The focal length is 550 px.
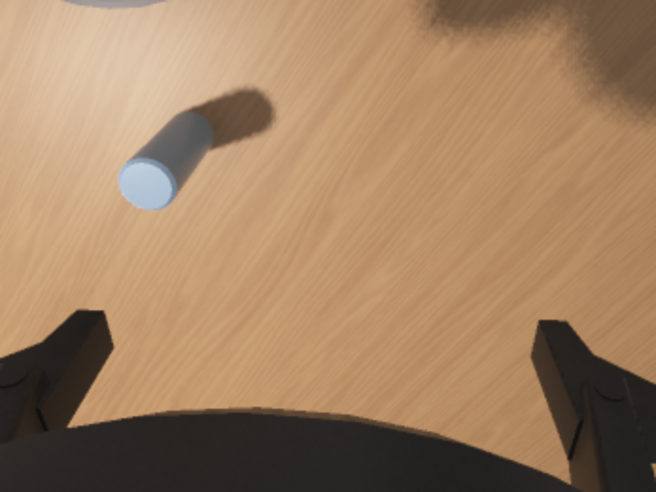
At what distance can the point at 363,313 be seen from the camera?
30.0 centimetres

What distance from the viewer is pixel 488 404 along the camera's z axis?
0.33m

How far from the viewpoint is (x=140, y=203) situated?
0.676 feet

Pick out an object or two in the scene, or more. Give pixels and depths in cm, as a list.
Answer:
- cylinder [165, 161]: 20.1 cm

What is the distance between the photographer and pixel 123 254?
0.29 m

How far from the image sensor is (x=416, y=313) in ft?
0.98

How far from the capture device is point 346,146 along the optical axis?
0.824 feet
